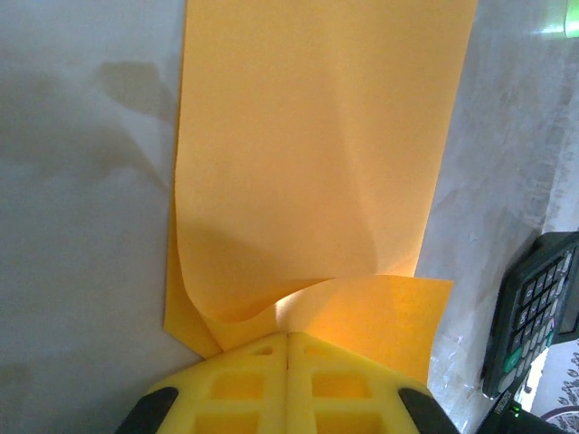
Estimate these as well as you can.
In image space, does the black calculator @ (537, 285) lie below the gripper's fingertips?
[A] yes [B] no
B
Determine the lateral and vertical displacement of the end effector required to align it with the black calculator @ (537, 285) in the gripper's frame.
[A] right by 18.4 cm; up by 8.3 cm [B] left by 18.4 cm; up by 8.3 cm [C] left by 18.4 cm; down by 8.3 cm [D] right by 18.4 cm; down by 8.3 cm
D
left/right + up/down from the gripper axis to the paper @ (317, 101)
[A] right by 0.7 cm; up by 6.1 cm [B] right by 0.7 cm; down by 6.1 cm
A
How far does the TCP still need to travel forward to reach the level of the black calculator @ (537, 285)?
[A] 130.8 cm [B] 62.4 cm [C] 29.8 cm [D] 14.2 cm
D
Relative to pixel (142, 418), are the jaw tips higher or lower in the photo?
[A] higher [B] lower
A
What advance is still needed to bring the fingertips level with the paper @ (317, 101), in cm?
1.5 cm
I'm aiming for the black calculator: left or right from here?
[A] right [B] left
A
